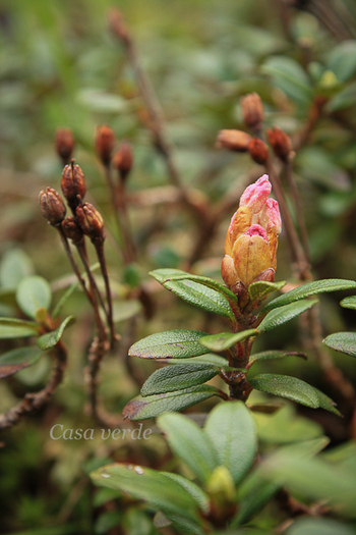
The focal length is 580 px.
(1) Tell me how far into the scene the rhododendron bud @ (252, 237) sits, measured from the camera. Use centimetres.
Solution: 11 centimetres
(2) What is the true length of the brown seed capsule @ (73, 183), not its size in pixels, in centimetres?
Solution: 1 centimetre
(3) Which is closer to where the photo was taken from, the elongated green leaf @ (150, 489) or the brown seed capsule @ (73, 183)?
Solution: The elongated green leaf
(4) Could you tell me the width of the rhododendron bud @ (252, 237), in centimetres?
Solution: 1 centimetre
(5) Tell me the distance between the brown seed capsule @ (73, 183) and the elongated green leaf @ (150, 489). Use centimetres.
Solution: 6 centimetres
